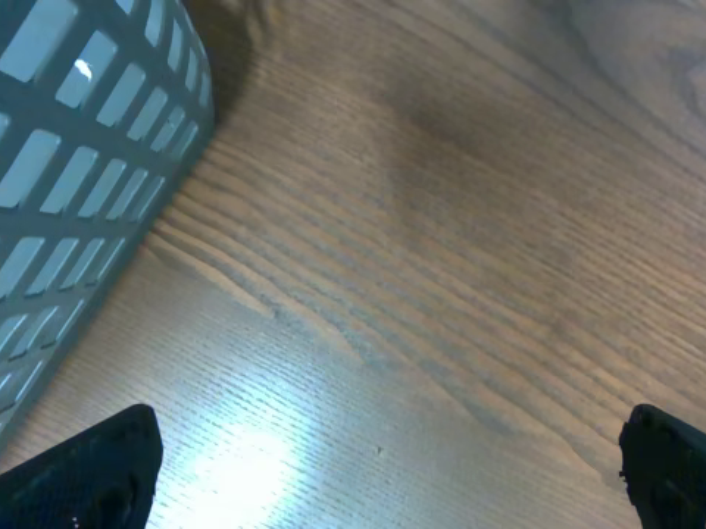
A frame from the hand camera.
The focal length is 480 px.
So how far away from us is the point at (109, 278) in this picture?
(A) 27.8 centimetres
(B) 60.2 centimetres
A
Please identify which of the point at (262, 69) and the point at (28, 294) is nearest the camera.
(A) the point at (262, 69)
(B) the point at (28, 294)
B
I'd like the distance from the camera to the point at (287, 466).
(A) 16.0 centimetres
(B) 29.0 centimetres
B
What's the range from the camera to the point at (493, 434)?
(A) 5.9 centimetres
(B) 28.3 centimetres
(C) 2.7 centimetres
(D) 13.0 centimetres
B
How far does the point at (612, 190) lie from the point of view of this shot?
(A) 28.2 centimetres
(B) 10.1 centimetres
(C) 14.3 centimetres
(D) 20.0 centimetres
A
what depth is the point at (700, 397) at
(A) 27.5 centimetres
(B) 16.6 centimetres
A
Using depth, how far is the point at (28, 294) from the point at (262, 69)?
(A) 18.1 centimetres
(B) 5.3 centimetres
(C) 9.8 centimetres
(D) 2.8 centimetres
A
